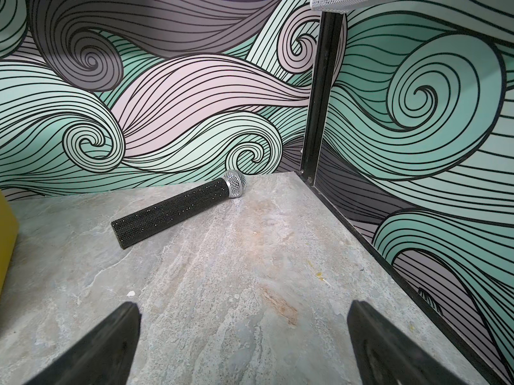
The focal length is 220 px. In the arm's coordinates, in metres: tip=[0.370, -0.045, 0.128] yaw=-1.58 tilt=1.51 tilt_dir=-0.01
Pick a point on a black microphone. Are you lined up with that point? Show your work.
Black microphone: pixel (146, 222)
Spot straight below the gripper: below the image
Error right in the image ≈ -0.139 m
Error up in the image ≈ 0.191 m
Image right, in the arm's axes = (cos(yaw), sin(yaw)) = (cos(-1.58), sin(-1.58)) = (-0.009, -1.000)
Image up, in the arm's axes = (-sin(yaw), cos(yaw)) = (1.000, -0.009)
Move = error right * image right + error up * image up = -0.139 * (-0.009, -1.000) + 0.191 * (1.000, -0.009) = (0.192, 0.137) m
Target = tip + move = (0.370, -0.045) + (0.192, 0.137) = (0.562, 0.092) m
Length of the move = sqrt(0.192^2 + 0.137^2) = 0.236 m
Lined up (within 0.02 m)? 0.236 >= 0.02, so no
